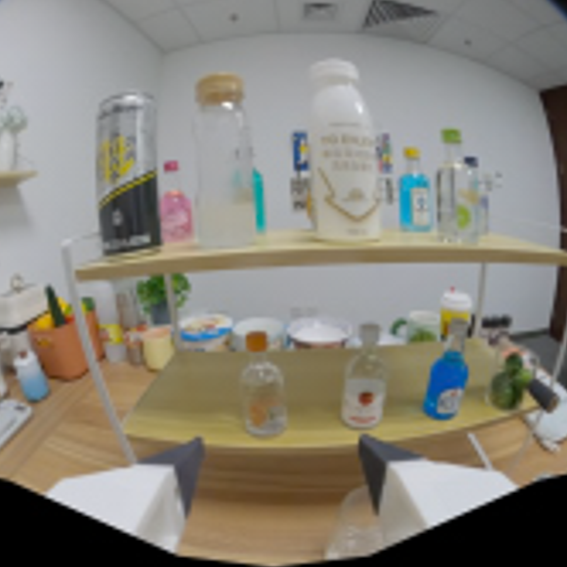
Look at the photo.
Input: What is the distance between the camera and point (305,254) in m? Just the number.
Output: 0.192
Input: Please tell me the depth of point (145,292) as seen from the camera. Give it in m. Just the number.
Output: 1.361
Input: Where in the image can you see the two-level wooden shelf?
Output: (319,254)
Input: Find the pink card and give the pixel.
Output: no pink card in this image
Input: At which pixel can you see a blue bottle, and how far away, in m?
Output: (445,380), 0.233m
